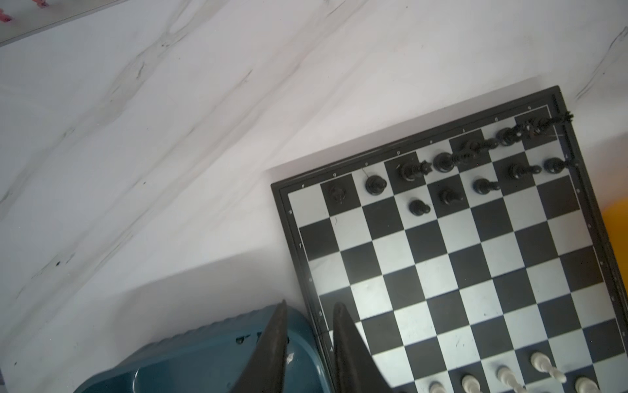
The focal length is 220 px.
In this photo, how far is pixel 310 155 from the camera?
25.8 cm

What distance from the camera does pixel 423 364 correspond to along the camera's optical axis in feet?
0.76

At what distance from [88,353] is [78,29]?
1.213 feet

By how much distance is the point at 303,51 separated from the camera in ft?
0.85

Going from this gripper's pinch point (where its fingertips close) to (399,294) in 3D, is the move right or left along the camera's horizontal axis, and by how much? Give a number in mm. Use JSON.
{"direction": "right", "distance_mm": 95}

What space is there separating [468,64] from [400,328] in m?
0.28

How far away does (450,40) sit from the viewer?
0.833 ft

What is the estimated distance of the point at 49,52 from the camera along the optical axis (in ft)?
0.90

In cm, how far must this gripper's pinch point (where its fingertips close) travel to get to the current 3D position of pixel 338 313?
1.6

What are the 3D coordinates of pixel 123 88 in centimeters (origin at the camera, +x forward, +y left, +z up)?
(26.8, 22.9, 11.6)

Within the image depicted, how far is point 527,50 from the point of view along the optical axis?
25.1cm

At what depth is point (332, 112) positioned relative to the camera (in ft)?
0.85

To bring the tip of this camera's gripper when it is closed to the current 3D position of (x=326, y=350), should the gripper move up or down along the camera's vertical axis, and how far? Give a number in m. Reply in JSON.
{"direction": "down", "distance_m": 0.107}

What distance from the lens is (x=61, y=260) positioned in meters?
0.27

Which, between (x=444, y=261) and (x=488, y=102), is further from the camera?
(x=488, y=102)

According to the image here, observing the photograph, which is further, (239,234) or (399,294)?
(239,234)

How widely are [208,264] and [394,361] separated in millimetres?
229

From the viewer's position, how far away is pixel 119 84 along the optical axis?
0.881ft

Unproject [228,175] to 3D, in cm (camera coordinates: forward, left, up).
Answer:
(26.1, 9.7, 1.8)

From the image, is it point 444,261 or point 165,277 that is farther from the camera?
point 165,277

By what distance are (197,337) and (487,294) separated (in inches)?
11.69

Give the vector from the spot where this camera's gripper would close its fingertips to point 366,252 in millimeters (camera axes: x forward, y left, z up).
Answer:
(140, -60, -10)

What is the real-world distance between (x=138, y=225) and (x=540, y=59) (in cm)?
50.1

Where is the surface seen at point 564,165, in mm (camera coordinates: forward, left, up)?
(219, -252, 24)

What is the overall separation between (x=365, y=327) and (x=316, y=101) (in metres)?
0.24
